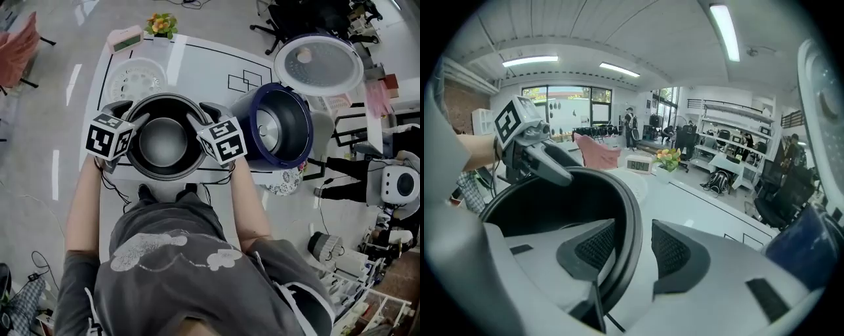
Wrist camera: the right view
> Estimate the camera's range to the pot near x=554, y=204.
about 0.16 m
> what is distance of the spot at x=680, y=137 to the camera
about 2.08 m
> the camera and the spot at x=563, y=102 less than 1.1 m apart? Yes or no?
no
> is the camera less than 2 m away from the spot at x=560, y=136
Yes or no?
no
